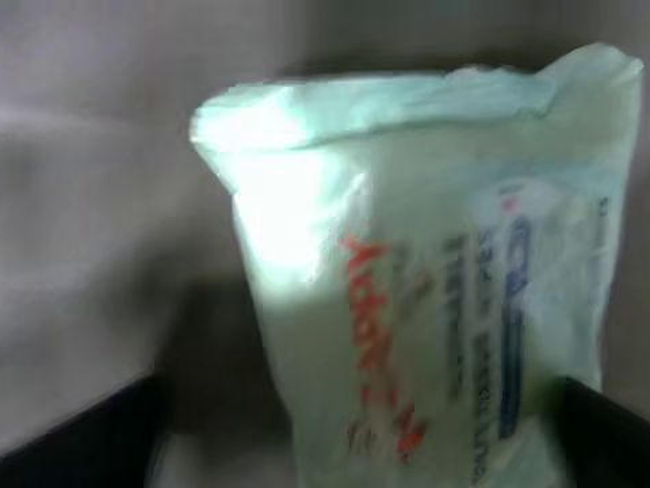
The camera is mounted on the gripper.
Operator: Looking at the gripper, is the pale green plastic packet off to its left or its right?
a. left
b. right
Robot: b
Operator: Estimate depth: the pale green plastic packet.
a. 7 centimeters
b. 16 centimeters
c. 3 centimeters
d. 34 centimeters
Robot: a
